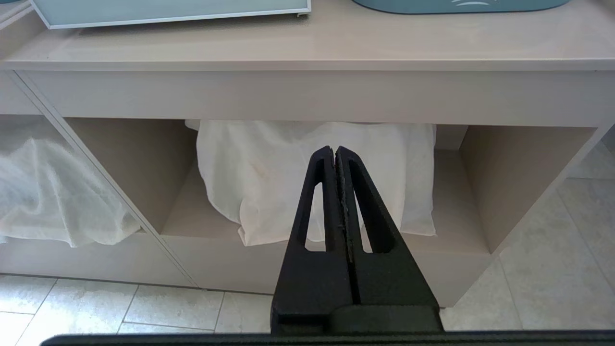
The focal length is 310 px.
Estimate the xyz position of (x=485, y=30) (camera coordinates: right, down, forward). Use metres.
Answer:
(0.225, -0.183, 0.397)

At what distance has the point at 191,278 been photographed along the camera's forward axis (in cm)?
101.6

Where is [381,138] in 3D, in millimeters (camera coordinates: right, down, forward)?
(137, -67, 591)

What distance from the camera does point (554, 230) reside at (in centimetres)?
118.1

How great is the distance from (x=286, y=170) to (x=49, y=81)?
0.418 meters

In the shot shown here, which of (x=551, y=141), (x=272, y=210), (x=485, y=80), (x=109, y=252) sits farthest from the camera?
(x=109, y=252)

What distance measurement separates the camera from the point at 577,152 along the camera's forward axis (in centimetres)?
47.2

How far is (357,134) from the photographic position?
59.1 cm

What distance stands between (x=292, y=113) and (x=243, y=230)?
428 millimetres

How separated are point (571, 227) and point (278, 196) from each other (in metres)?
1.183

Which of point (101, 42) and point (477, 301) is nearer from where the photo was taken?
point (101, 42)

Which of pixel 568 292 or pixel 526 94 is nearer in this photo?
pixel 526 94

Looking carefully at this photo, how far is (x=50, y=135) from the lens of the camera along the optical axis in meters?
0.741

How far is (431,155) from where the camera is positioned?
661mm

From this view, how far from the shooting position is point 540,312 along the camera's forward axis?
1029 millimetres

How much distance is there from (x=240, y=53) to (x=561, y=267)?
131.4cm

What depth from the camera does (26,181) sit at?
0.800m

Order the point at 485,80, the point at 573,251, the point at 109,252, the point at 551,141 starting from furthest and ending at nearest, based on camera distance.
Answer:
the point at 573,251 → the point at 109,252 → the point at 551,141 → the point at 485,80

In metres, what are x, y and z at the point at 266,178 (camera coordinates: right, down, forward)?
(-0.095, 0.010, 0.695)

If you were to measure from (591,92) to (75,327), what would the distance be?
1.425 metres

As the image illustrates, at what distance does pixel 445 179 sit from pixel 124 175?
799 mm

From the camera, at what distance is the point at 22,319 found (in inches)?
42.44
